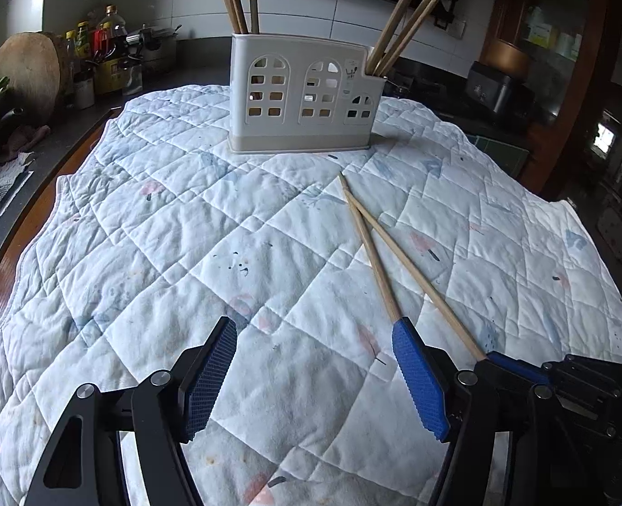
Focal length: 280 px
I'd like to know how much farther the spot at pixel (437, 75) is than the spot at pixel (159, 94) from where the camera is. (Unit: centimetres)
Roughly 60.9 cm farther from the camera.
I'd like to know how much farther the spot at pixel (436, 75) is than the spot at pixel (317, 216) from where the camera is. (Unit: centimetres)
Roughly 84.7 cm farther from the camera.
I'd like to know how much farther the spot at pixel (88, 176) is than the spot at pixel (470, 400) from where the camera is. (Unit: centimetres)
Roughly 17.6 cm farther from the camera.
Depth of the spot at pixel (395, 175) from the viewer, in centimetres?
Roughly 32.5 cm from the viewpoint.
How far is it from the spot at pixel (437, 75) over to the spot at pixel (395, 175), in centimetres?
About 121.5 cm apart.
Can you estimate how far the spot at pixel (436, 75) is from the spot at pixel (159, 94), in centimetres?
Estimated: 125.0 cm.
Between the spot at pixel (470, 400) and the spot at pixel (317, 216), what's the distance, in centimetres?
Roughly 20.0 cm in a straight line.
